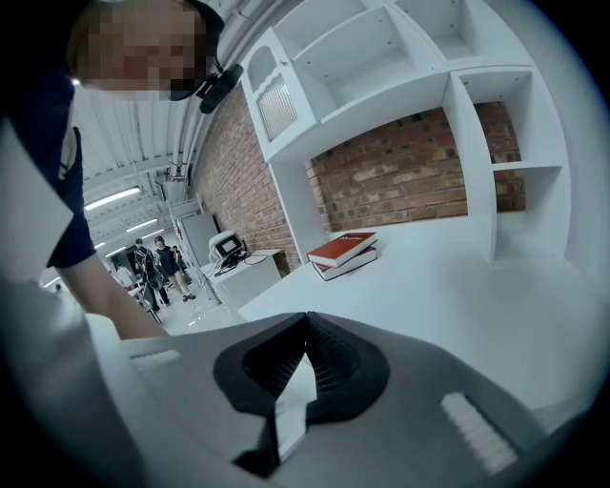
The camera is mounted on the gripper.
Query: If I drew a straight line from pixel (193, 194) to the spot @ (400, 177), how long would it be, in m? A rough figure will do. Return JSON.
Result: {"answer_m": 4.05}
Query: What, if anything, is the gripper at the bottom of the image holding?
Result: The gripper does not appear to be holding anything.
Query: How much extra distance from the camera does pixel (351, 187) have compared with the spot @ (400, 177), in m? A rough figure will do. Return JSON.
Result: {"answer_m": 0.16}
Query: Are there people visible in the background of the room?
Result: Yes, there are.
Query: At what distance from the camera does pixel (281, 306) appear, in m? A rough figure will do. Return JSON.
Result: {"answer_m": 0.42}
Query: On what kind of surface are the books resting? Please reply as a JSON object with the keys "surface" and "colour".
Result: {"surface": "desktop", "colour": "white"}
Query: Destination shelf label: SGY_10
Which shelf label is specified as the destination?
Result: SGY_10
